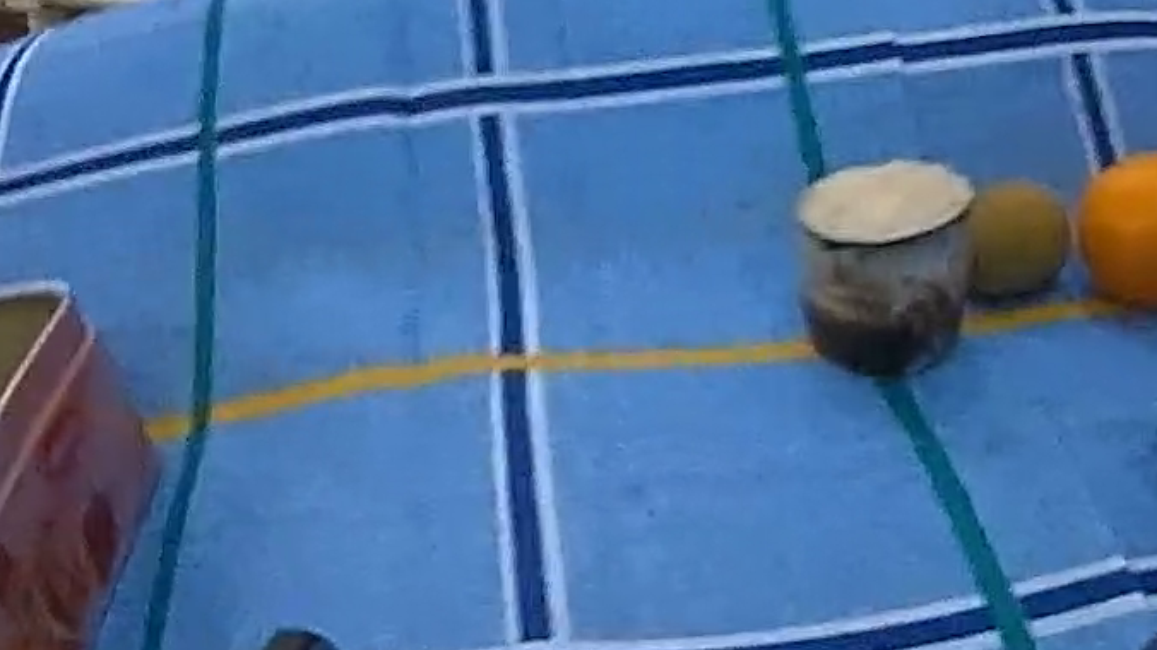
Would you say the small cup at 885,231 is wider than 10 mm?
yes
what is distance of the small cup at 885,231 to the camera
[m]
about 0.205 m
